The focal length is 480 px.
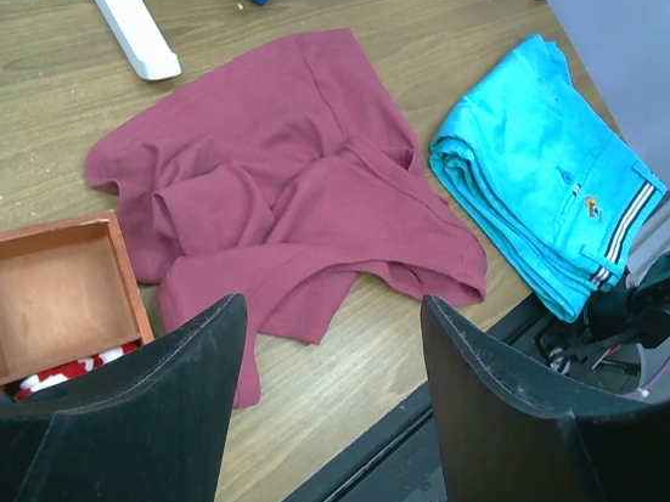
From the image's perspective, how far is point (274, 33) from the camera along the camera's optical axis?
1.557 ft

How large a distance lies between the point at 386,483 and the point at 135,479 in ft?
1.273

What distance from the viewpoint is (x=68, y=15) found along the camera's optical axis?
396mm

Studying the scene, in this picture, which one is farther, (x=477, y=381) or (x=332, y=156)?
(x=332, y=156)

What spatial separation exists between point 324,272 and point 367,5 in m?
0.327

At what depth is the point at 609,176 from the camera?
59.9 cm

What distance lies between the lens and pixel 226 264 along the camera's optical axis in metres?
0.360

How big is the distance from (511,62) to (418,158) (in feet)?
0.713

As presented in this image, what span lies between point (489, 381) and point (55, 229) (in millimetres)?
314

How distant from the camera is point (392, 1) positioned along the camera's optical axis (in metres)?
0.554

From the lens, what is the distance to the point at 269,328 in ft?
1.304

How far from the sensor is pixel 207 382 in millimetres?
109

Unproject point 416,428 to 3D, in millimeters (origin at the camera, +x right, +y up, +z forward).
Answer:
(76, -165, 442)

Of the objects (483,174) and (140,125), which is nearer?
(140,125)

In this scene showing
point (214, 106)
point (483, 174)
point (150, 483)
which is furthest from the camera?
point (483, 174)

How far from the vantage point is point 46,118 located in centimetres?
37.0

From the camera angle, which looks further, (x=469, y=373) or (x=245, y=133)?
(x=245, y=133)

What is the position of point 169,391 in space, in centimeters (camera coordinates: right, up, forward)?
(-3.0, -2.6, 8.8)

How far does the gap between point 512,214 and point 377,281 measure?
18.2cm

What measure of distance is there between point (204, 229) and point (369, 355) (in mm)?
186

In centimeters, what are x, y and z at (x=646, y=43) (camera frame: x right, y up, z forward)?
(44.1, 29.5, 64.7)

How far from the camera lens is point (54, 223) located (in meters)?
0.313

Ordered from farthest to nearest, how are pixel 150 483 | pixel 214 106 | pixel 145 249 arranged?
pixel 214 106 → pixel 145 249 → pixel 150 483
